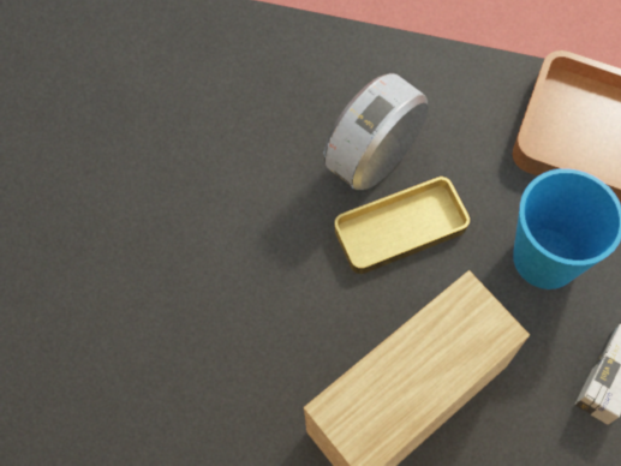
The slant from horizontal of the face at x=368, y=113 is 16°.
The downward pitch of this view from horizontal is 67°.
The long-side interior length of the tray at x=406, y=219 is 0.090 meters.
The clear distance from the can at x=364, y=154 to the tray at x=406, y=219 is 0.011 meters.
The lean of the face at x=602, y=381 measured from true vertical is 89°.
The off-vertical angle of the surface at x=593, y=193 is 8°.
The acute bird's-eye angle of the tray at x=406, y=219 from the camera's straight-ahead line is 71°.
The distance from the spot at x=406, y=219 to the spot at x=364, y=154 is 0.079 meters.
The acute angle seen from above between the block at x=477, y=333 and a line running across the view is 39°.
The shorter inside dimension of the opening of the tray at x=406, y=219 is 0.041 meters.
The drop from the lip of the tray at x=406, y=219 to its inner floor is 0.012 meters.
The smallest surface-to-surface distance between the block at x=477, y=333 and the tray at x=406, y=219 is 0.049 meters.
